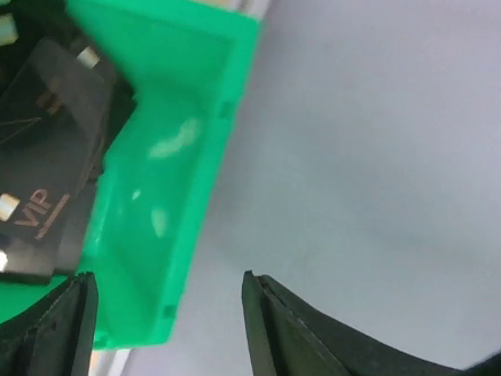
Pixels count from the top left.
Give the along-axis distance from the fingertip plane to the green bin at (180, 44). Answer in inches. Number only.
3.6

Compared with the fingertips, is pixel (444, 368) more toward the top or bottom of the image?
bottom

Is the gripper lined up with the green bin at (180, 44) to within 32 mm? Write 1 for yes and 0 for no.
1

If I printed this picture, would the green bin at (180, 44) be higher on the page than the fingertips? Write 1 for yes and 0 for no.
1

